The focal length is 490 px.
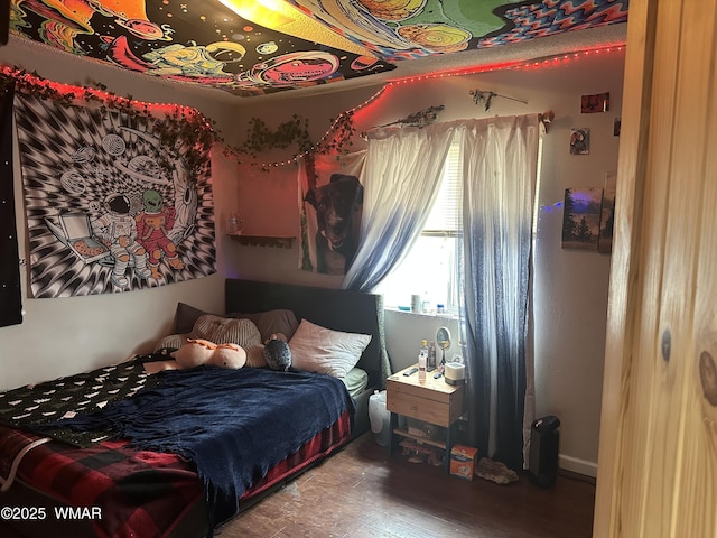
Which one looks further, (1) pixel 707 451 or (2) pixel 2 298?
(2) pixel 2 298

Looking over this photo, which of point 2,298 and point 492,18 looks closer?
point 492,18

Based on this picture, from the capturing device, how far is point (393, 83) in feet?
11.7

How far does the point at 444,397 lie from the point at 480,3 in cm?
213

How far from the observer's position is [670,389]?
0.57m

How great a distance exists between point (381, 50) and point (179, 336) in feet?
8.51

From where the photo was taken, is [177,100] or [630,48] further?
[177,100]

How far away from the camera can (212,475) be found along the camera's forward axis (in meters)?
2.36

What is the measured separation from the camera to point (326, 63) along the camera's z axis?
3.08m

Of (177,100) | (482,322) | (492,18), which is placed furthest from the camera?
(177,100)

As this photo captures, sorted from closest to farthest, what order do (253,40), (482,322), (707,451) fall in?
1. (707,451)
2. (253,40)
3. (482,322)

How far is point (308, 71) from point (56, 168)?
1.79m

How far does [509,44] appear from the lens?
273 centimetres

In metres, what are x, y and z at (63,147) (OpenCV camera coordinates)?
(-1.96, -0.81, 3.24)

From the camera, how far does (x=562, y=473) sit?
3059 mm

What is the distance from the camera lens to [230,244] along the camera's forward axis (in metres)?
4.50

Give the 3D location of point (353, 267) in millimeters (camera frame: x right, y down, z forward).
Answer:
(-39, -13, 3791)

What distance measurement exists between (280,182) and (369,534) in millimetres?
2848

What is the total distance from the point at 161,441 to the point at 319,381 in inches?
43.8

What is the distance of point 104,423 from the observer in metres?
2.61

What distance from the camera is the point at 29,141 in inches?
121

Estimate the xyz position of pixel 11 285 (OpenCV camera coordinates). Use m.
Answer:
(-2.14, 0.10, 3.01)

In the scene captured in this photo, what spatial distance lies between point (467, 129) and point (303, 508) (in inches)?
98.3
